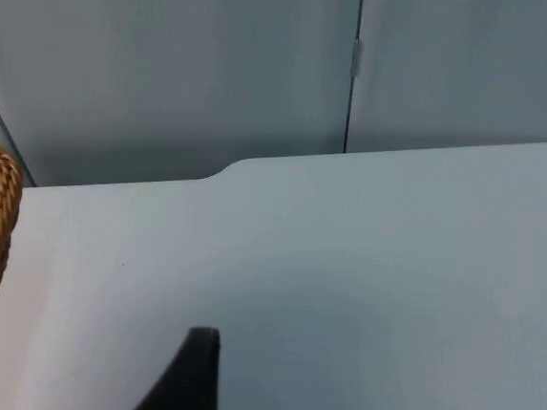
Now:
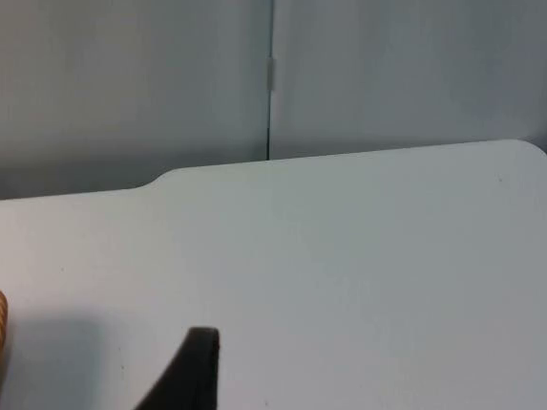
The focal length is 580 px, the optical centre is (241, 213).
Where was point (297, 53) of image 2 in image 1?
[389, 36]
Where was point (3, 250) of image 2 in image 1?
[60, 244]
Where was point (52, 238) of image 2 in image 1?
[111, 233]
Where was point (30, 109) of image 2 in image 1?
[91, 92]
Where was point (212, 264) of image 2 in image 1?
[282, 273]
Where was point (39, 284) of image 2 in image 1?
[96, 284]
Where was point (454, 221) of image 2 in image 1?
out of view
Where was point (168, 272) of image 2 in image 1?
[233, 280]
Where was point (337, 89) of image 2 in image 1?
[431, 77]
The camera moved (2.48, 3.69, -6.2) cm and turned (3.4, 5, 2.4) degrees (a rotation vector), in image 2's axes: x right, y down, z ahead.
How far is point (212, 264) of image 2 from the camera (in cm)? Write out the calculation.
Same point in image 1: (282, 273)
Lens distortion: small
Corrected for the turn = (282, 273) rotated by (-3.4, -5, -2.4) degrees = (235, 307)
Disparity in y = 307 - 264 = 43 px
Pixels from centre = 307 - 213 = 94 px
Depth = (focal length * move down - pixels from centre * move ahead) / disparity = (580 * 3.69 - 94 * (-6.2)) / 43 = (2140.2 - (-582.8)) / 43 = 2723 / 43 = 63.3 cm
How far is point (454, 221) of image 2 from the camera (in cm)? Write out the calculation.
Same point in image 1: out of view, so can't triangulate
Depth: about 65.6 cm
